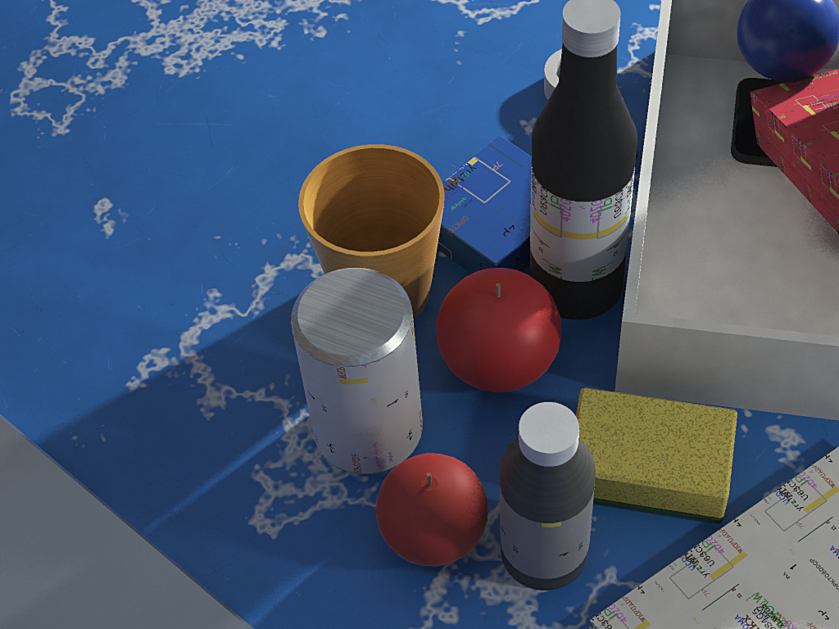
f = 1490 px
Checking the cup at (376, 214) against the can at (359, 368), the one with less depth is the can.
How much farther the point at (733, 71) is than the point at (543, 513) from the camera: 298 millimetres.
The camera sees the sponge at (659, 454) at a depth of 844 millimetres.
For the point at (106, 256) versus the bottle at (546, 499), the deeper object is the point at (106, 256).
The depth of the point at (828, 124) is 909 millimetres.
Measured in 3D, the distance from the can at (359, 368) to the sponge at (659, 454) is 183 millimetres.
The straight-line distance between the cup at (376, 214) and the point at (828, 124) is 286 millimetres.
